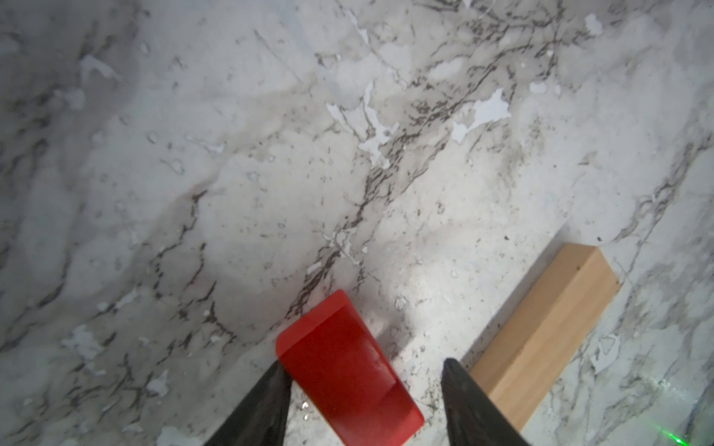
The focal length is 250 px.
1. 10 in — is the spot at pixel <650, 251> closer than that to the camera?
yep
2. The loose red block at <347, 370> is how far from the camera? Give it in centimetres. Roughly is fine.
8 cm
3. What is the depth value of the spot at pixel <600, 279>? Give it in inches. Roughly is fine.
5 in
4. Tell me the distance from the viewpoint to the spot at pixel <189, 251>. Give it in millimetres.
87 mm
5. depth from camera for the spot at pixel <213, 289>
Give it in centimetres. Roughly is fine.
9 cm
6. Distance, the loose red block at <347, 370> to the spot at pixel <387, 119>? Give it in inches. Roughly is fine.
4 in
